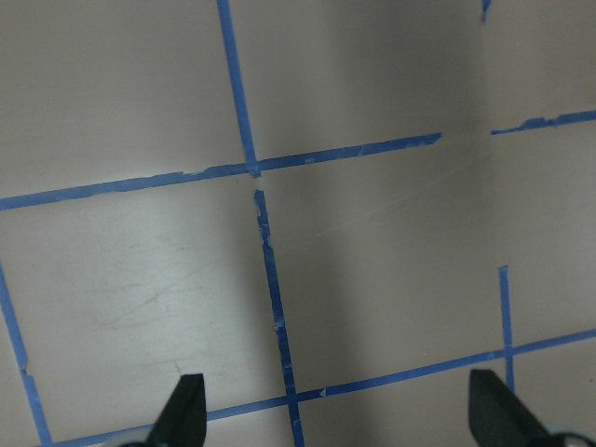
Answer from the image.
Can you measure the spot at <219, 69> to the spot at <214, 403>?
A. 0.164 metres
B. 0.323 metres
B. 0.323 metres
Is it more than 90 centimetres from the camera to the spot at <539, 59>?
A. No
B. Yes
A. No
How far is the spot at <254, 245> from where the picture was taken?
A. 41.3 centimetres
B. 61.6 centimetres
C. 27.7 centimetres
A. 41.3 centimetres
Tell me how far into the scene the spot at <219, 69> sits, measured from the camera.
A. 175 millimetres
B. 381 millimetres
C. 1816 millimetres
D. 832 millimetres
B. 381 millimetres
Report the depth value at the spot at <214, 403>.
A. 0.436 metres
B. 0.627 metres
A. 0.436 metres
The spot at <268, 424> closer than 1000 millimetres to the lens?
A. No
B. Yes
B. Yes
